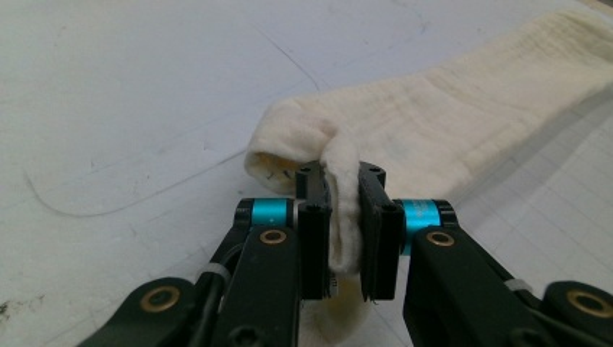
**Question:** Give the pixel coordinates of the cloth.
**Answer:** 434,114

**Question:** the point at 29,195 vs the point at 49,123, which is further away
**Answer:** The point at 49,123.

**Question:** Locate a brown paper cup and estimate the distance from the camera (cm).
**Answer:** Not found.

